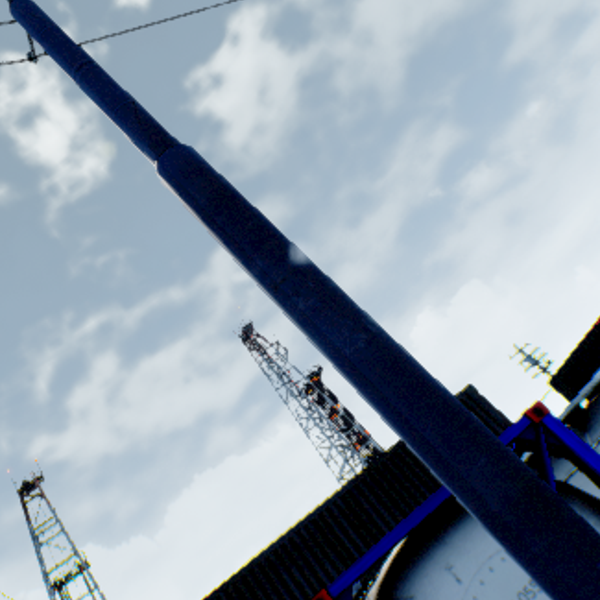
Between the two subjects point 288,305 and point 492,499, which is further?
point 288,305

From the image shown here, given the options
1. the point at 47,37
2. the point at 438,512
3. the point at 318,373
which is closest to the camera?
the point at 47,37

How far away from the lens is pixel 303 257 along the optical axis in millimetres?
3220

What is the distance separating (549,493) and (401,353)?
74cm

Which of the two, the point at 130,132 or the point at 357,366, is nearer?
the point at 357,366

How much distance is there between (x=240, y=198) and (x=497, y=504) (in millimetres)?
1898

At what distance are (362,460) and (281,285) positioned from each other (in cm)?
7443

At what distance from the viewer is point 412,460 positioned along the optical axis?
847 inches

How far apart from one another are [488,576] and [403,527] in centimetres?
70

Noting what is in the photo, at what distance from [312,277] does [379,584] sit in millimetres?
3565

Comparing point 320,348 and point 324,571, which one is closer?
point 320,348

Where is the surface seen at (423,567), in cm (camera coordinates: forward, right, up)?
(567, 93, -213)

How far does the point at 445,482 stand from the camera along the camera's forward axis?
277 cm

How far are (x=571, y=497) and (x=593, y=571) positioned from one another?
4.00m

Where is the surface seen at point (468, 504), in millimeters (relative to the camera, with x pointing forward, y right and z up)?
(2721, 626, -776)

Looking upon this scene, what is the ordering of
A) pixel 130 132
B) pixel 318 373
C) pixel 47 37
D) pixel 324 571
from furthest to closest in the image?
pixel 318 373, pixel 324 571, pixel 47 37, pixel 130 132

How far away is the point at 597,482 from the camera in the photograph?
20.6ft

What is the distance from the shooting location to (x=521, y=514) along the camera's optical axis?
2606mm

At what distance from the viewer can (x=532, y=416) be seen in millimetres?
6374

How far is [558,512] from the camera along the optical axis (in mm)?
2610

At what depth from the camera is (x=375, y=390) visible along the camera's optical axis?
2.88m

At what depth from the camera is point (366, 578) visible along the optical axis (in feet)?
21.6

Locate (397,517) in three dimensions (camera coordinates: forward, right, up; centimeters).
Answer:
(2041, 266, -634)
